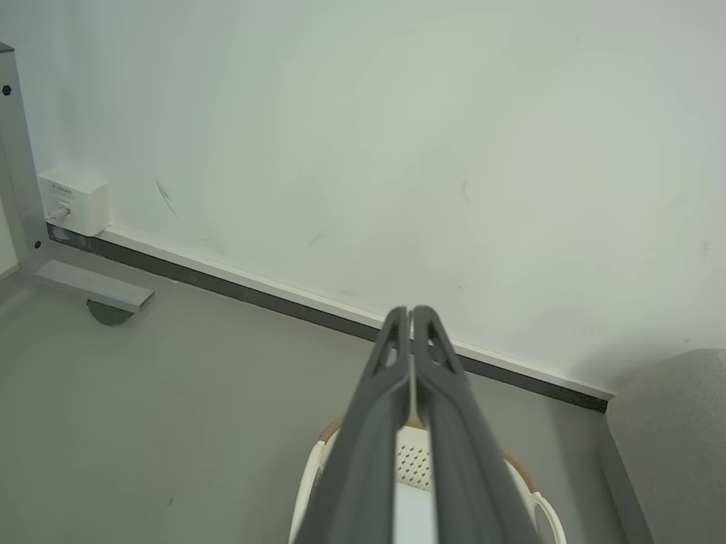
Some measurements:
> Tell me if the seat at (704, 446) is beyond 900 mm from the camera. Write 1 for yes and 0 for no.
0
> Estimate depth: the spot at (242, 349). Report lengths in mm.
682 mm.
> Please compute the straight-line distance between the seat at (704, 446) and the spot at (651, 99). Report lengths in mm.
495 mm.
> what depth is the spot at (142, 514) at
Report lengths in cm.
44.8 cm.
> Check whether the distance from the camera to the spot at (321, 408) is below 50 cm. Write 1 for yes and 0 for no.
0
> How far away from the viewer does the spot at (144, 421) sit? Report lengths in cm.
53.9 cm.
